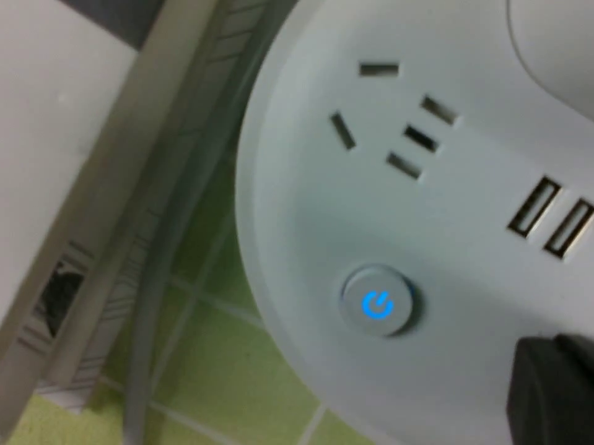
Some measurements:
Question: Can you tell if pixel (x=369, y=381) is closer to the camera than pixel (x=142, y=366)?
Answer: Yes

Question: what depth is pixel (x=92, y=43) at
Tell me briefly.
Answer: Somewhere near 110 mm.

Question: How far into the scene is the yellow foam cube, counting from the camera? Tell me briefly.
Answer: The camera can't see the yellow foam cube from here.

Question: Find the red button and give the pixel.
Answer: I can't tell, because I don't see any red button.

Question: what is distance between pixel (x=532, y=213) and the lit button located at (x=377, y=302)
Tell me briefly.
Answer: About 37 mm.

